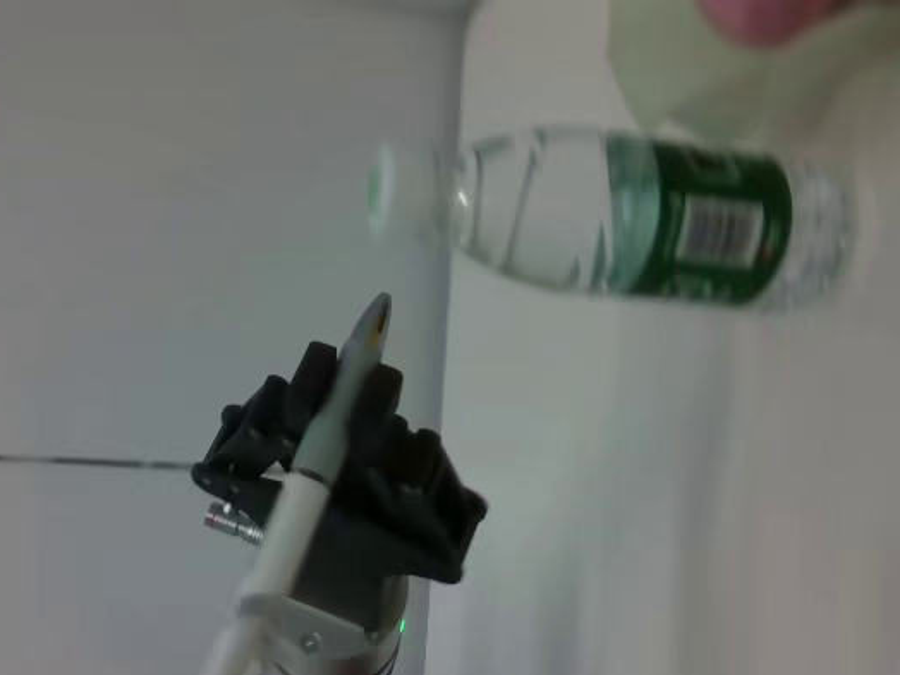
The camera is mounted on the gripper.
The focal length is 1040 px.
Input: open gripper how much for the bottle at (565, 210) (centimeters)?
Output: 5.7 centimeters
Input: What would the bottle at (565, 210) measure tip to tip (centimeters)?
Output: 18.0 centimeters
